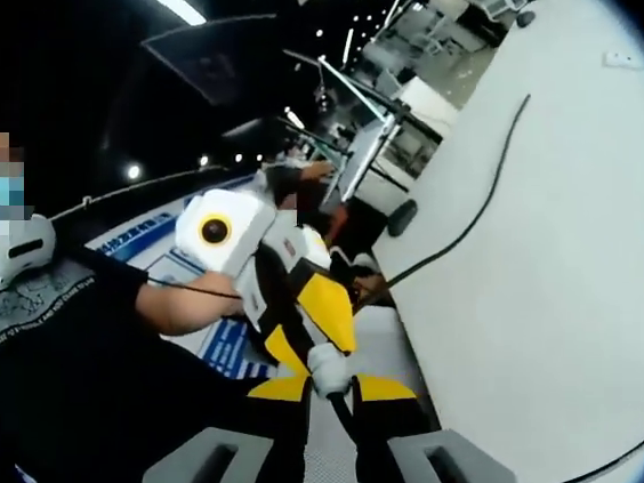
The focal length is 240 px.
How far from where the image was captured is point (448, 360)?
230mm

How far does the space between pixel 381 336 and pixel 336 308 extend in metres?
0.270

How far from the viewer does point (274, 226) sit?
0.191m

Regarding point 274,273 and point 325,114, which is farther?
point 325,114

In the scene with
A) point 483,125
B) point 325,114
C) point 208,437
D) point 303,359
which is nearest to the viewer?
point 208,437

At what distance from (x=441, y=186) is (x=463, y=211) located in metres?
0.128

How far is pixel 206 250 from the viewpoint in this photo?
0.551 ft

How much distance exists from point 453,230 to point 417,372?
0.230m

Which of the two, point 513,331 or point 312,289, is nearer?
point 312,289

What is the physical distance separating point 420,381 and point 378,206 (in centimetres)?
170.7

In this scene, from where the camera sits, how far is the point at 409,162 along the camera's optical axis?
2485 mm

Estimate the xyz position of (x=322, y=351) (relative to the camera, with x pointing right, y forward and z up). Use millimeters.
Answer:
(0, 115, -56)

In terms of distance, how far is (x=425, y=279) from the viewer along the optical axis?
14.32 inches

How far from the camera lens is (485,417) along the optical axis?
13.8cm

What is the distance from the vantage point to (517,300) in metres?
0.181

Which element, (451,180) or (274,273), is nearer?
(274,273)

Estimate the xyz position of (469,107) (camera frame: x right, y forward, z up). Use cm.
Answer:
(38.1, 47.1, 35.6)

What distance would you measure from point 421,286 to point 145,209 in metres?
2.489

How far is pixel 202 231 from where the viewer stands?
164 mm

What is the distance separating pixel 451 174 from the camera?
0.436 m

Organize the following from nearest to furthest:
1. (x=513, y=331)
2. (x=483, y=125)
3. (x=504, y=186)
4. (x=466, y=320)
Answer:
(x=513, y=331) < (x=466, y=320) < (x=504, y=186) < (x=483, y=125)

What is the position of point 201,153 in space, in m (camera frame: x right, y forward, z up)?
(-1.720, 3.006, 1.290)

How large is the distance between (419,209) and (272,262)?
1.361 ft
